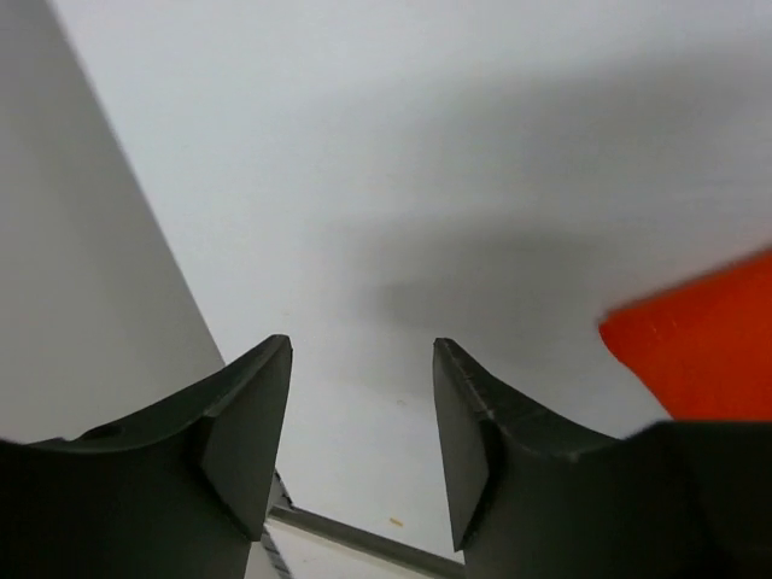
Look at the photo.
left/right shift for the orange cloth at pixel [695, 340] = right 10.4 cm
